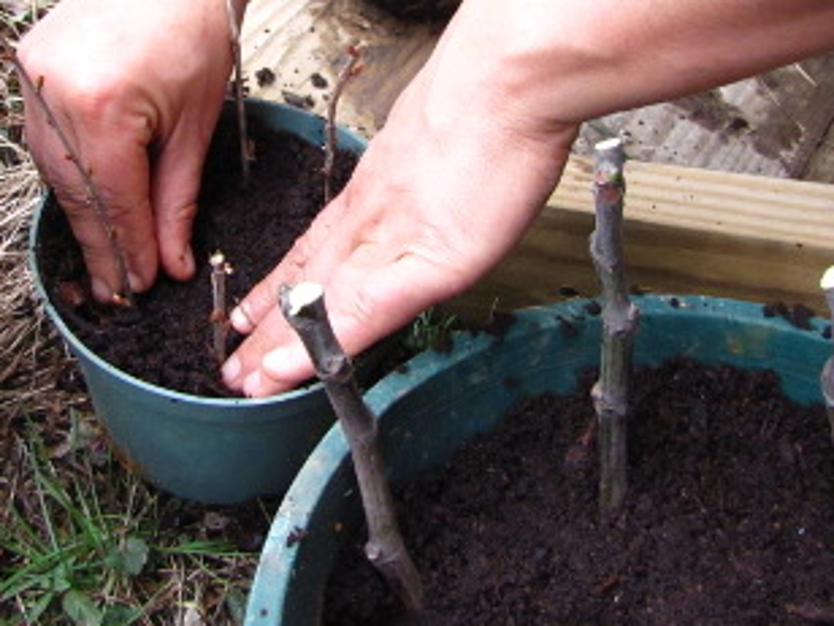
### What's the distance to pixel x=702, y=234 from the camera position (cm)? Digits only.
95

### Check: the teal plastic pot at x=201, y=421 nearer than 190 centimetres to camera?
Yes.

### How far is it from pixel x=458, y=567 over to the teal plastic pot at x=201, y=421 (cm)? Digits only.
13

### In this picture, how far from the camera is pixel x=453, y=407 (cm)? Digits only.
90

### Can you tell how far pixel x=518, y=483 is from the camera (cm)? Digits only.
89

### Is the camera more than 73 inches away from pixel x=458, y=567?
No.

